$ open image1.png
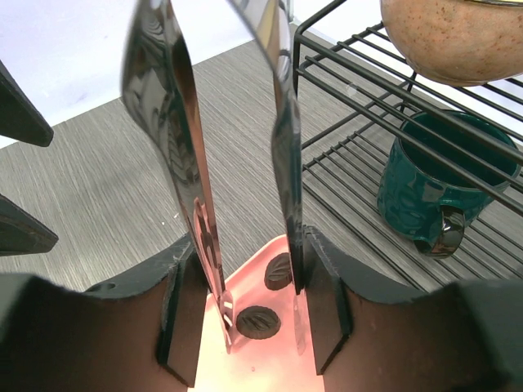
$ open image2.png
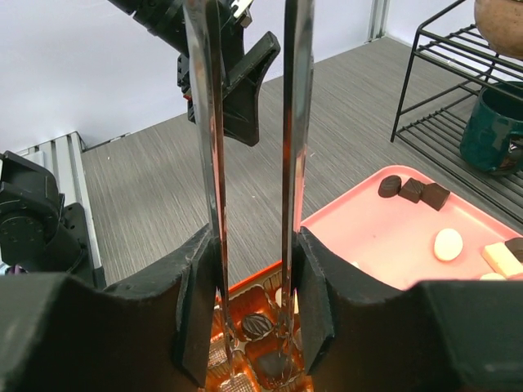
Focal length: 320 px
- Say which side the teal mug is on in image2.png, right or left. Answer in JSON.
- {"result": "right"}
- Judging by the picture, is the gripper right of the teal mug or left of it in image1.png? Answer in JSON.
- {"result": "left"}
